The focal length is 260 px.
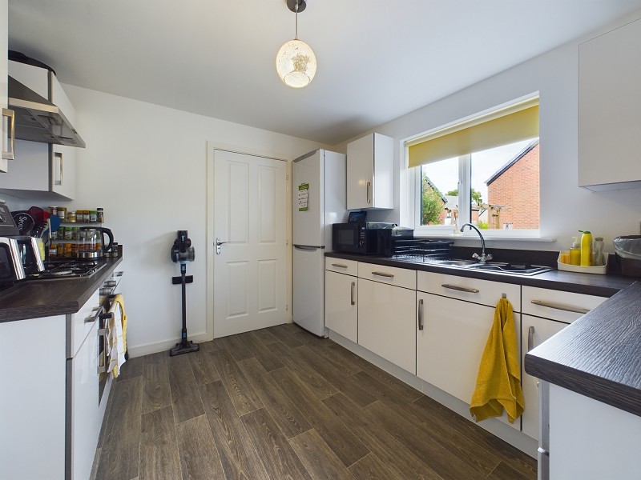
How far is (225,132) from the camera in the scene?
2873mm

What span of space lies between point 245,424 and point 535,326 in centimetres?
169

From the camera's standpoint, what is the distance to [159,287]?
8.32 ft

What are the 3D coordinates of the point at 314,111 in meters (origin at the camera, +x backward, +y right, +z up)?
(-2.65, -0.06, 1.30)

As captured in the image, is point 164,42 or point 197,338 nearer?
point 164,42

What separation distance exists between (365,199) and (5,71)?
2477 mm

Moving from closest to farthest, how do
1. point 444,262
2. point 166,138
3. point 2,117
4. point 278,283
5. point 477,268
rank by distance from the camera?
point 2,117, point 477,268, point 444,262, point 166,138, point 278,283

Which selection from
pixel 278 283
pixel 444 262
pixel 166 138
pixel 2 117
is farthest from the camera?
pixel 278 283

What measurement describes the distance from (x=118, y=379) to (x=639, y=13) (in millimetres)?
4111

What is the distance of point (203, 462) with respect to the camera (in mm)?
1328

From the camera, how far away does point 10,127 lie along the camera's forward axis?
3.89 ft

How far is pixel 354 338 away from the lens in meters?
2.41

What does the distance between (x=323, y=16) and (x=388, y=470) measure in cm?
243

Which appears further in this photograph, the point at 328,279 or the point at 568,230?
the point at 328,279

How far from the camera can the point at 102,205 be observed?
228 cm

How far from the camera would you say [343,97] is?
2.38 metres

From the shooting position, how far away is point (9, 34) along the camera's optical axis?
1.60 metres

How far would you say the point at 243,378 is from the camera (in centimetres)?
207

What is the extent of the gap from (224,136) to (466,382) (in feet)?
10.0

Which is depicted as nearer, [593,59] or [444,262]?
[593,59]

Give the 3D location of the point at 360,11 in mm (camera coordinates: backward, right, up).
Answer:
(-1463, 225, 1275)

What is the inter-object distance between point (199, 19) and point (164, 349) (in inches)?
106

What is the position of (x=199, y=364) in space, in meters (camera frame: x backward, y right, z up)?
(-2.29, -1.05, -1.09)
